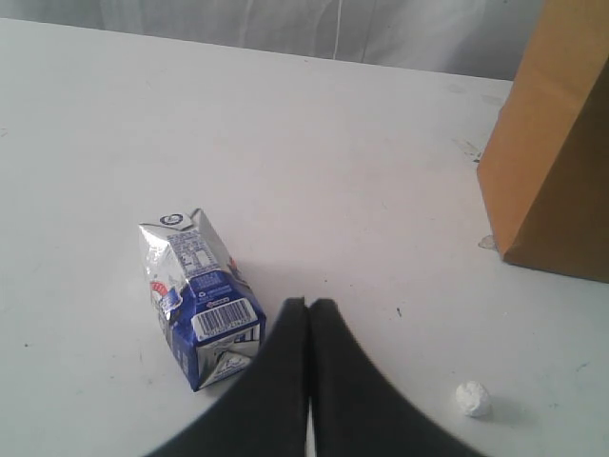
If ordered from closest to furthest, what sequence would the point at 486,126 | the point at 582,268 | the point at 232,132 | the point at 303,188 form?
the point at 582,268
the point at 303,188
the point at 232,132
the point at 486,126

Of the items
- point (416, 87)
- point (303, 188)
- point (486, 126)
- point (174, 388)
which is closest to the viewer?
point (174, 388)

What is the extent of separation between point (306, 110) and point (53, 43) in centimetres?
35.8

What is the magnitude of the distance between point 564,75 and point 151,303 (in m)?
0.32

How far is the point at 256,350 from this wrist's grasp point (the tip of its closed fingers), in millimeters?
153

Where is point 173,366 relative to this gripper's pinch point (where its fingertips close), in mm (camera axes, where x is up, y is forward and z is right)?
(-59, 151, -76)

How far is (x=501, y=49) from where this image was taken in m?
0.77

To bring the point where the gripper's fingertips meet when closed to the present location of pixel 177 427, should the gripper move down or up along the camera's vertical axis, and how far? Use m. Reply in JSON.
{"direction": "down", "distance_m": 0.081}

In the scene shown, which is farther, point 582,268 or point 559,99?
point 582,268

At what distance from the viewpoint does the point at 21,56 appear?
0.58 metres

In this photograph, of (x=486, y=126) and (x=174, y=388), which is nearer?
(x=174, y=388)

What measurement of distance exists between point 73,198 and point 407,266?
0.27 m

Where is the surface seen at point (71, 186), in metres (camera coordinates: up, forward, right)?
(0.018, 0.390, -0.192)

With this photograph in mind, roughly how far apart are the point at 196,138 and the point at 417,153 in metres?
0.24

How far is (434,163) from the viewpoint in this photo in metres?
0.50

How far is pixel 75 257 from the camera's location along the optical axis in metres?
0.33

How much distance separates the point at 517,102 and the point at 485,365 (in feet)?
0.74

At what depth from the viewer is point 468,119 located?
0.61m

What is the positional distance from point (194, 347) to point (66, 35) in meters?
0.59

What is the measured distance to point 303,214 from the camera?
1.312 feet

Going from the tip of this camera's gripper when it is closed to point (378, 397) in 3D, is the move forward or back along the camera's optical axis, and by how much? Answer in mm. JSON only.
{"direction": "back", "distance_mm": 46}

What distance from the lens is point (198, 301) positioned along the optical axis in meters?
0.25

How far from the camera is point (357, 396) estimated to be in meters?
0.07

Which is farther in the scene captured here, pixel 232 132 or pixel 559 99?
pixel 232 132

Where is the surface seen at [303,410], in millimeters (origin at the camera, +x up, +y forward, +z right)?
(-31, 72, 0)

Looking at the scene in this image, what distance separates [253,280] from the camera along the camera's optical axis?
331 millimetres

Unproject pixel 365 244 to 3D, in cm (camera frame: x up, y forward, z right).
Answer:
(-3.0, 38.0, 5.0)
